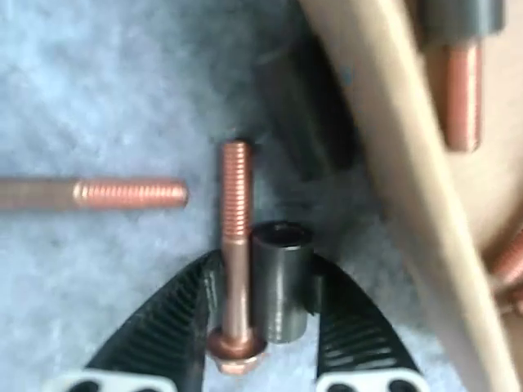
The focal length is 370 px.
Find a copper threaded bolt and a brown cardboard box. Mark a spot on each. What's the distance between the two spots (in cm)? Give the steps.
Copper threaded bolt: at (237, 350), depth ≈ 11.1 cm
Brown cardboard box: at (453, 204), depth ≈ 6.2 cm
Gap in the image plane ≈ 6.1 cm
Depth gap = 11.1 - 6.2 = 4.9 cm
Total distance = sqrt(gap in the image plane^2 + depth gap^2) = sqrt(6.1^2 + 4.9^2) = 7.8 cm
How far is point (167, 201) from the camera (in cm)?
10.7
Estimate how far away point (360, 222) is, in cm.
11.7
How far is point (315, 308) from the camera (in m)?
0.102
